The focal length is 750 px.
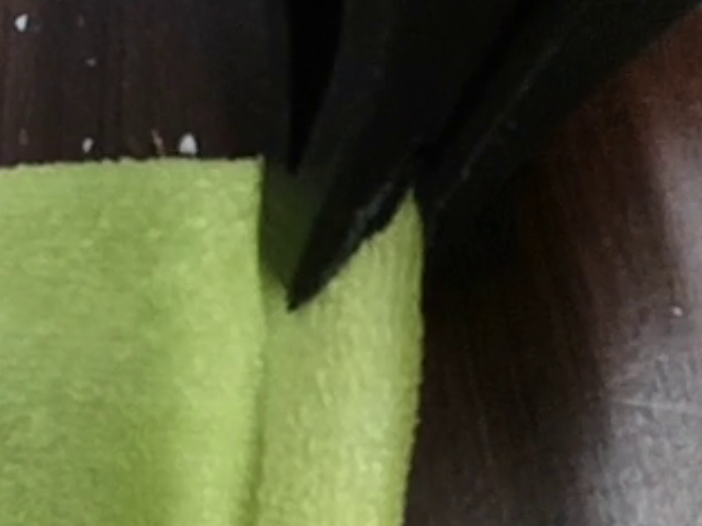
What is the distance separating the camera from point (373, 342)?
8.7 cm

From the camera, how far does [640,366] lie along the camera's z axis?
0.105m

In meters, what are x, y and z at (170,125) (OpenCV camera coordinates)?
(-0.030, -0.023, 0.121)

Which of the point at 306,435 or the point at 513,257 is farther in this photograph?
the point at 513,257

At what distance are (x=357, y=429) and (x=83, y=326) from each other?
0.045m

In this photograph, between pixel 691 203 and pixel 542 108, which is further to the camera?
pixel 691 203

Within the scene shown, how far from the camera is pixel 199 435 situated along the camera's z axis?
9.7 cm

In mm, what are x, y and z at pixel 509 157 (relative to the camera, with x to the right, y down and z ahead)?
(18, -12, 82)

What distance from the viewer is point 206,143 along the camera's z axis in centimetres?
12.0

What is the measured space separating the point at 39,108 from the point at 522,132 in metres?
0.087

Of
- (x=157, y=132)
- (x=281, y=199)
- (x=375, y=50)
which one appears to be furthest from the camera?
(x=157, y=132)

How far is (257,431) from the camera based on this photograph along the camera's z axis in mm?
94

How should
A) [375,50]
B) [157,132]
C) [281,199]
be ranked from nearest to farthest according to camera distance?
[375,50] → [281,199] → [157,132]

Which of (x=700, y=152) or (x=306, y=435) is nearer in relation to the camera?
(x=306, y=435)

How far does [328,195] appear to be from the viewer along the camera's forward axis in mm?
82

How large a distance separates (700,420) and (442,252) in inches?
1.83

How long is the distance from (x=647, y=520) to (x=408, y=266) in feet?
0.169

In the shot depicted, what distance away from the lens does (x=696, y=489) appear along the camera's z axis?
9.9 cm

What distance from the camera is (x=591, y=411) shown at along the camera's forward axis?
0.103 meters

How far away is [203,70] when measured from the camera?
0.408 ft

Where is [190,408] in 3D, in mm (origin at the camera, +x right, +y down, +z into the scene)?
(-22, 20, 98)
